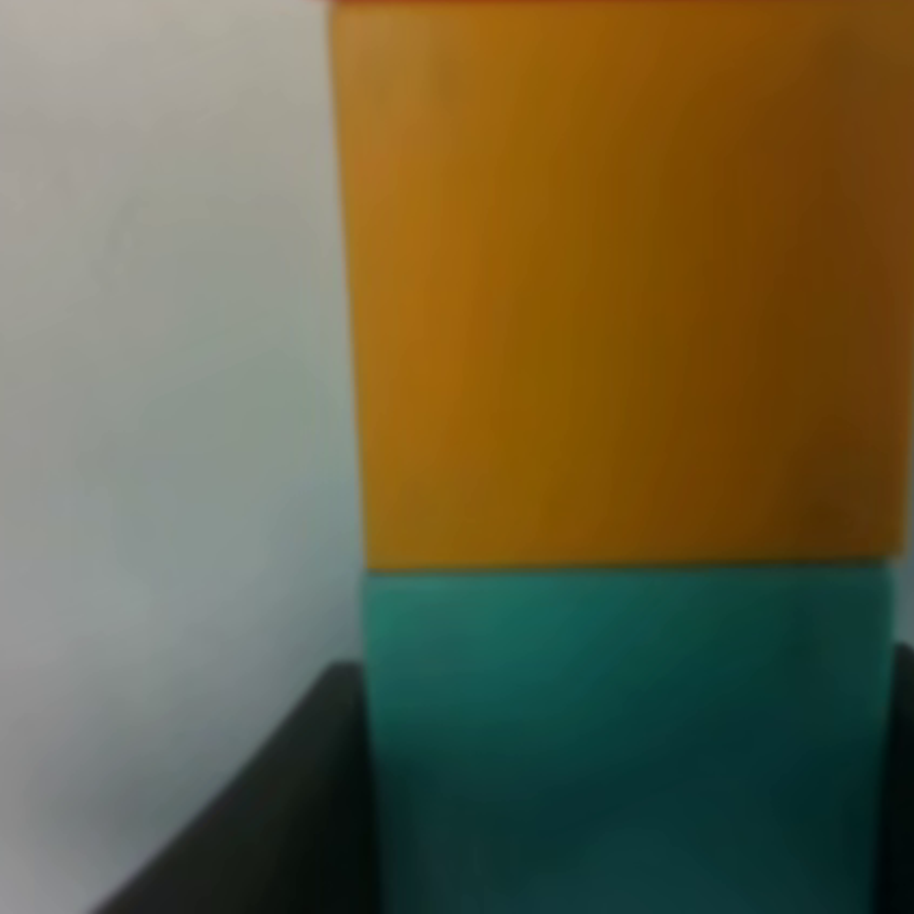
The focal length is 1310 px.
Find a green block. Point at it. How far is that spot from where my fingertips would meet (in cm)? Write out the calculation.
Where the fingertips would meet: at (589, 724), depth ≈ 12.0 cm
Green block: at (621, 722), depth ≈ 11.6 cm
Forward = object depth - fingertip depth = 11.6 - 12.0 = -0.4 cm
Right of the fingertips ≈ 0.3 cm
Down from the fingertips ≈ -0.1 cm
Total distance = √(forward² + right² + down²) = √((-0.4)² + 0.3² + (-0.1)²) = 0.5 cm
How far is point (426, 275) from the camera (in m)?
0.10
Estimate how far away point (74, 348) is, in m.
0.12
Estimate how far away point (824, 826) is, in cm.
11.9
